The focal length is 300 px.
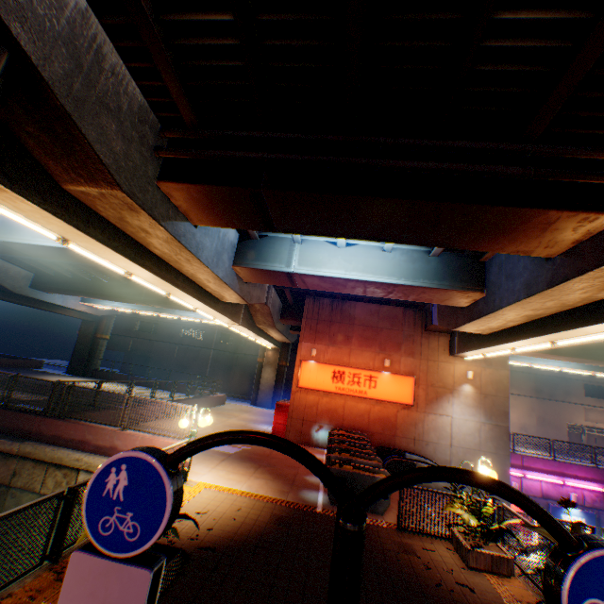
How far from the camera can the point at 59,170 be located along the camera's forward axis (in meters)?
5.87

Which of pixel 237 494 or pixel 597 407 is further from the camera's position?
pixel 597 407

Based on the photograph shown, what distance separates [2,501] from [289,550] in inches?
424

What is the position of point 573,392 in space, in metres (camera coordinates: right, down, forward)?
(34.87, 11.58, 38.81)

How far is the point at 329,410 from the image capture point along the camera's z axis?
17750 mm

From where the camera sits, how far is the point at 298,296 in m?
22.2

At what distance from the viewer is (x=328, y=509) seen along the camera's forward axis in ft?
30.1

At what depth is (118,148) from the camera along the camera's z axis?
229 inches

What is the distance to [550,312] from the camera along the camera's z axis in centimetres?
938

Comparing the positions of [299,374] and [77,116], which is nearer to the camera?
[77,116]

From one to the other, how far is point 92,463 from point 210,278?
24.4ft

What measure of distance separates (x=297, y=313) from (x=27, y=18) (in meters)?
19.8

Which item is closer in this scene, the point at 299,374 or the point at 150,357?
the point at 299,374

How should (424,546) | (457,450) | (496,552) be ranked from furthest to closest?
1. (457,450)
2. (424,546)
3. (496,552)

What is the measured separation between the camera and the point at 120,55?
19.8 feet

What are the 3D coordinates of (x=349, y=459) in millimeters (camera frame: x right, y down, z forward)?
(1812, 5975, 11484)

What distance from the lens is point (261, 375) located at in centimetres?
3184

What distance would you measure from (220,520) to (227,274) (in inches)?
312

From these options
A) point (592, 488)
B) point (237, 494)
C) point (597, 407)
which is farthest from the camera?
point (597, 407)

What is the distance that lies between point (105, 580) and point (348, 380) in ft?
55.5

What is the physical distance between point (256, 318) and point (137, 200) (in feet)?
48.9

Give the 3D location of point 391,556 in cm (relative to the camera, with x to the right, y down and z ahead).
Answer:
(211, 602, 715)

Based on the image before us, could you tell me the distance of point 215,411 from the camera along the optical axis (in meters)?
24.3
